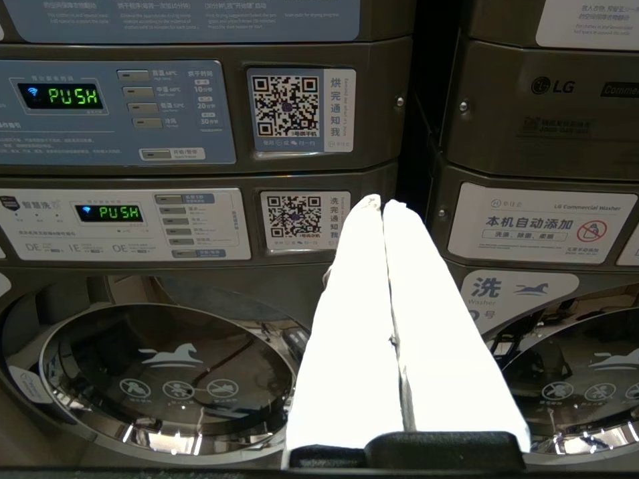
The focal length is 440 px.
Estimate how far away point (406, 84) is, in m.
0.437
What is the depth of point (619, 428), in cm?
85.9
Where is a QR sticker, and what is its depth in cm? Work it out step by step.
Location: (286, 95)
Edge pixels: (253, 106), (320, 106)
Apparent size = 320 - 253 = 67 px
Physical size ≈ 6.2 cm
Depth = focal length × physical size / apparent size = 440 × 6.2 / 67 = 40.7 cm
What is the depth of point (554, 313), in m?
0.628
